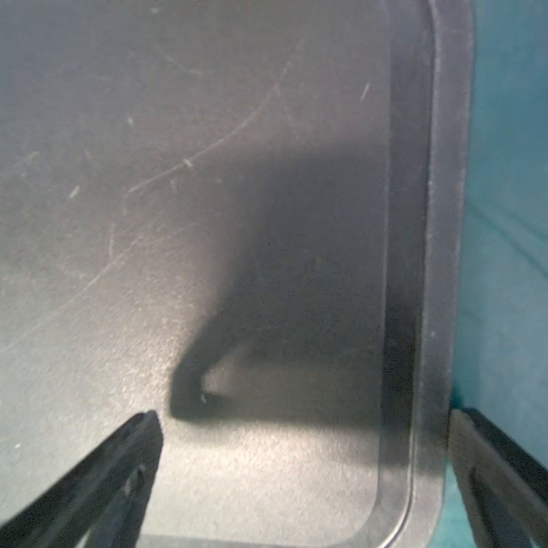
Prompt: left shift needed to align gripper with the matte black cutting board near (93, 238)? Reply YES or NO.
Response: YES.

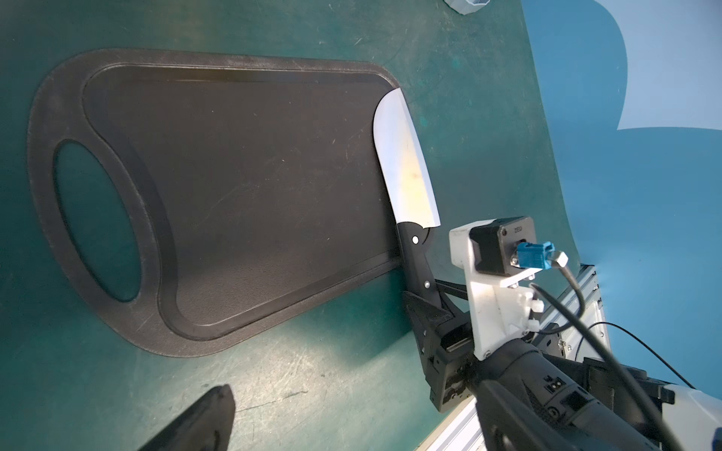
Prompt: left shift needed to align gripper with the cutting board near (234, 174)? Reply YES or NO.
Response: YES.

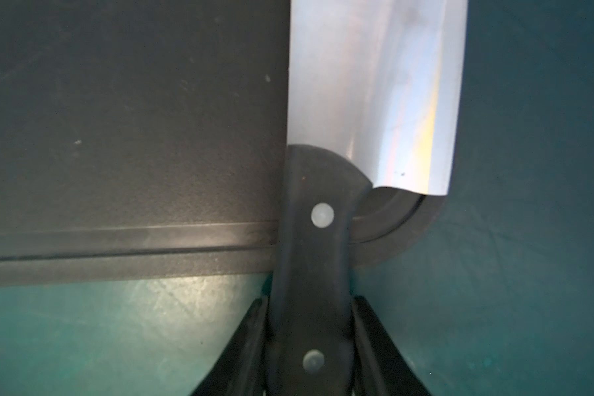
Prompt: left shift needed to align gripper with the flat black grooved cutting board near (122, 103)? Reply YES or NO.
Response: YES.

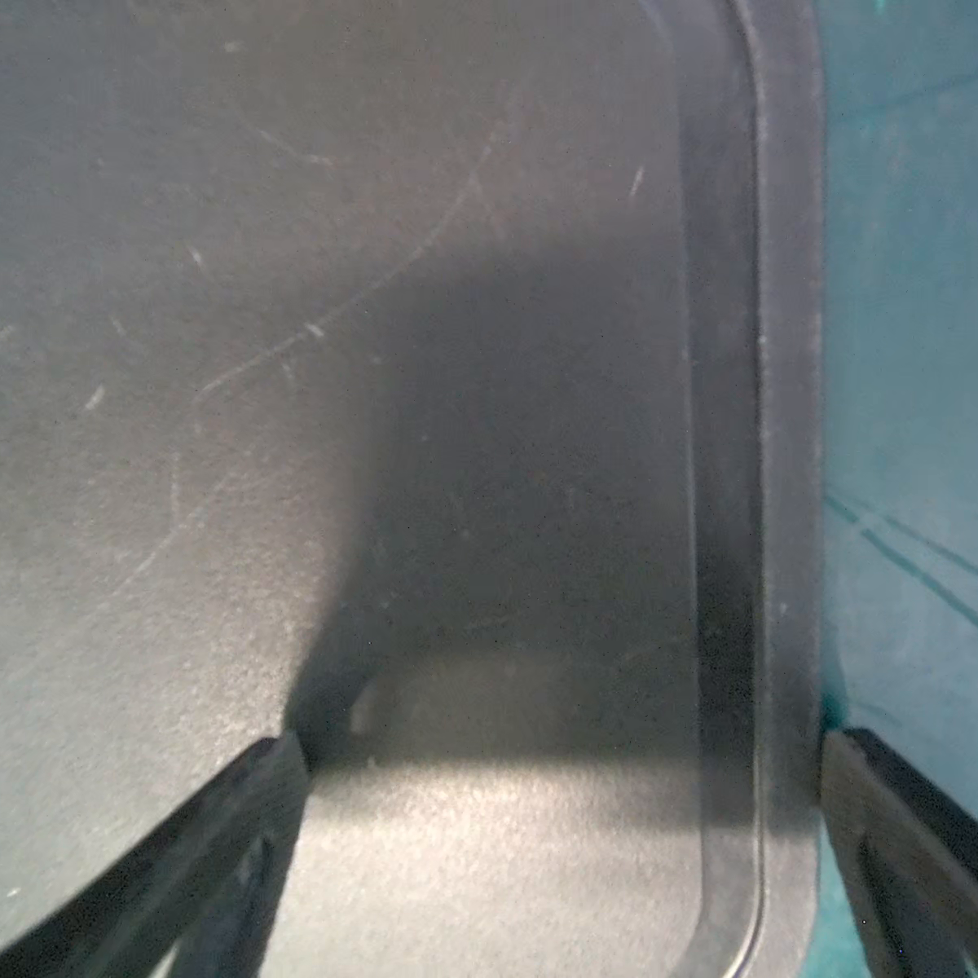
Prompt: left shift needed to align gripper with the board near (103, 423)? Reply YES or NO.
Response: YES.

